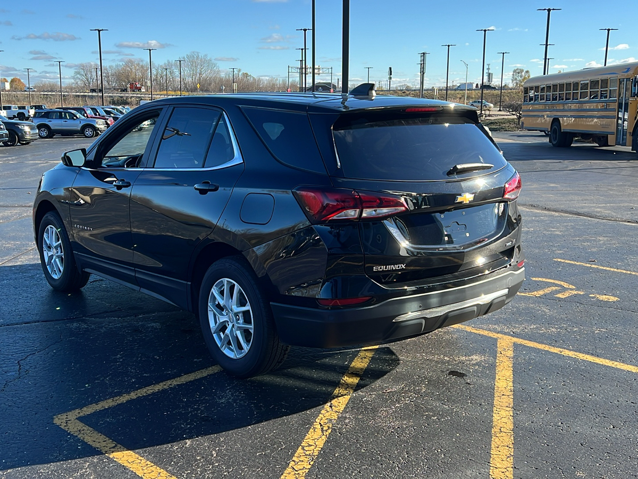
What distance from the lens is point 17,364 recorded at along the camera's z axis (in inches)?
172

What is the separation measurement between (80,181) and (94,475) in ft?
10.1

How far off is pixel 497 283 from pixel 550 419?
86 centimetres

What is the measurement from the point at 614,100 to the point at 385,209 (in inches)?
852

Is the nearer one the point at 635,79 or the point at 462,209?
the point at 462,209

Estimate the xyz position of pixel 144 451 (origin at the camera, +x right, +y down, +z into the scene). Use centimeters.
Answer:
(-88, 106, 328)

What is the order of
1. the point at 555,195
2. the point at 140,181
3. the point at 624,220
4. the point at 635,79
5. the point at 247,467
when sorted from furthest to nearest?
the point at 635,79
the point at 555,195
the point at 624,220
the point at 140,181
the point at 247,467

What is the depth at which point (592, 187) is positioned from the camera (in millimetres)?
14308

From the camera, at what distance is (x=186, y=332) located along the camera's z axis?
200 inches

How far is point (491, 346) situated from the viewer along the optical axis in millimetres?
4823

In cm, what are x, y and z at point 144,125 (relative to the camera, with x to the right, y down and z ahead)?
(-137, -90, 515)

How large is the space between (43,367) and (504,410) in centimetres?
293

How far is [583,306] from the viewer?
19.1ft

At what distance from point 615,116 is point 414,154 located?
21242mm

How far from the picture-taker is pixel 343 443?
3.39 meters

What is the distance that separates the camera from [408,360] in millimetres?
4567

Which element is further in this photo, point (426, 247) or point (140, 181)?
point (140, 181)

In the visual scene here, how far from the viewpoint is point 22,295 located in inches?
236

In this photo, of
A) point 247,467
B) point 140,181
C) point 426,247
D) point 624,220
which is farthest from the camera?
point 624,220

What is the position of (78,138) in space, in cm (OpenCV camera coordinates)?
(-1426, -599, 3857)

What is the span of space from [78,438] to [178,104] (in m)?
2.45

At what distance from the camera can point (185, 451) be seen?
329cm

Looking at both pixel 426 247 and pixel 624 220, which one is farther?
pixel 624 220
